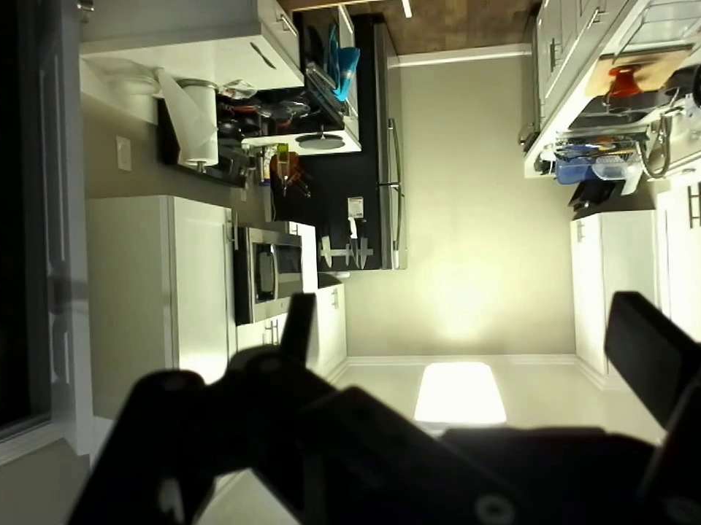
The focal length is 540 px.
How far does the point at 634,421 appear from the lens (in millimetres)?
2951

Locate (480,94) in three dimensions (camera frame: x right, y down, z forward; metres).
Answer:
(1.137, -1.466, 4.633)

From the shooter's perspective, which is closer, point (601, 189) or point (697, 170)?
point (697, 170)

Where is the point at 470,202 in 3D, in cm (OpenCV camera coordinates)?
(102.4, -51.3, 452.9)

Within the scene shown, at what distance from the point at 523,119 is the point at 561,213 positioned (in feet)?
2.879

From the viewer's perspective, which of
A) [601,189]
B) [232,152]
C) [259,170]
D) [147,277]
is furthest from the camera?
[601,189]

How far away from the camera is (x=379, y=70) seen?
408.3 cm

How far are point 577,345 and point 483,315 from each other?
0.792 m

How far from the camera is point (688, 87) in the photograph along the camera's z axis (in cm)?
277.1

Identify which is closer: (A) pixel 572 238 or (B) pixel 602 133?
(B) pixel 602 133

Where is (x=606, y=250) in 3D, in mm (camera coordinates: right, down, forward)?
(1787, -84, 3685)

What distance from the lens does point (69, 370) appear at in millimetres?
1405

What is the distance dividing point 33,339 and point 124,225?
17.50 inches

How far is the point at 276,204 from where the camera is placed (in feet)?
12.518

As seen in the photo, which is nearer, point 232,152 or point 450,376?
point 232,152

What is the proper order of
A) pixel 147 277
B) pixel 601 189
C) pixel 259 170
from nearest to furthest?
pixel 147 277
pixel 259 170
pixel 601 189

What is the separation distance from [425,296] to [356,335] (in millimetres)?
667

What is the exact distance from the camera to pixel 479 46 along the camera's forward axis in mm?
4814

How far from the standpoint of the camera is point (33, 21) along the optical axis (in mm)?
1637

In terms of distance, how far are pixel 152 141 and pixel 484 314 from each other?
3086 millimetres

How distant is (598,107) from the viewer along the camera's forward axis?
3.370m

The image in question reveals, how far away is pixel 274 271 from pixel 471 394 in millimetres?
1525

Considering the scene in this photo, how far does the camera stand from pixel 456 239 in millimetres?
4505
